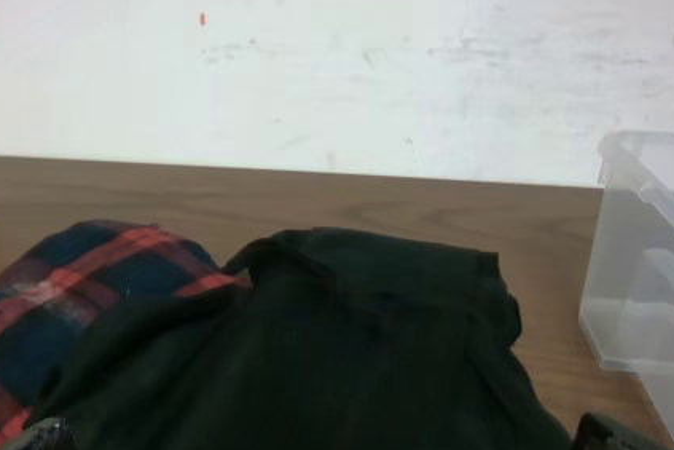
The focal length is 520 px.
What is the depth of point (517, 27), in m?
0.505
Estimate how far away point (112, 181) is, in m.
0.587
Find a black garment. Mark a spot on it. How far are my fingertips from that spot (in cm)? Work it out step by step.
Where the fingertips would meet: at (308, 443), depth ~ 9.5 cm
Black garment: at (298, 410), depth ~ 25.9 cm
Forward = object depth - fingertip depth = 25.9 - 9.5 = 16.4 cm
Right of the fingertips ~ -0.7 cm
Down from the fingertips ~ 4.2 cm
Straight-line distance = sqrt(forward**2 + right**2 + down**2) = sqrt(16.4**2 + (-0.7)**2 + 4.2**2) = 16.9 cm
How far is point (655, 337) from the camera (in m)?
0.297
